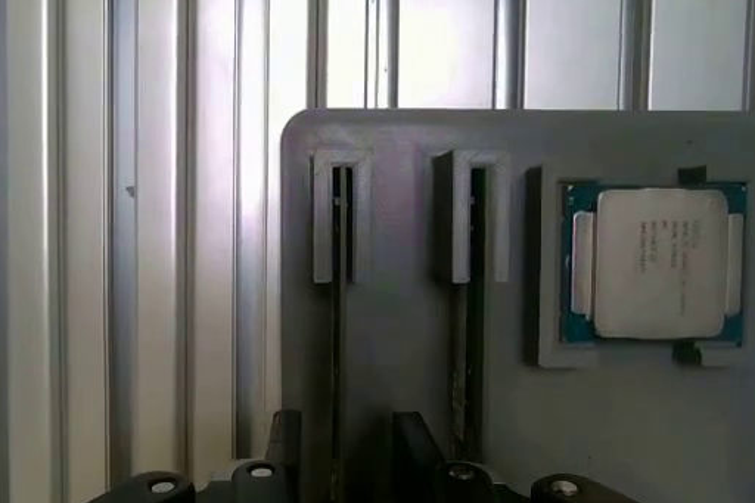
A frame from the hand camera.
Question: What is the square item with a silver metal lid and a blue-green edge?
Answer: It is a computer processor.

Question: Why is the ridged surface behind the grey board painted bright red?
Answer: It isn't red; the ridged surface is a silvery metal colour.

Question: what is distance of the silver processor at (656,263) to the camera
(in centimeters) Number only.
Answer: 16.1

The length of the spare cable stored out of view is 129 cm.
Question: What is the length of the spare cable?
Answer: 129 cm

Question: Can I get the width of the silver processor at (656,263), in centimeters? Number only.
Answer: 5.2

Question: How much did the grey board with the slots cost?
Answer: I can't tell its price from the photo.

